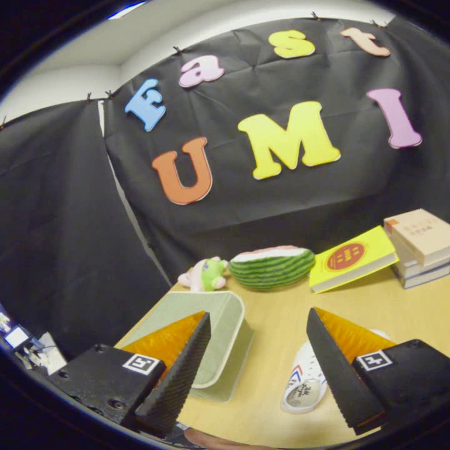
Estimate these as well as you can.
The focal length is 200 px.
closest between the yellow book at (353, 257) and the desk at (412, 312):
The desk
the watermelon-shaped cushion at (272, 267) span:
10.8 inches
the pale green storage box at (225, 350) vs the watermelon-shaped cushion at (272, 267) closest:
The pale green storage box
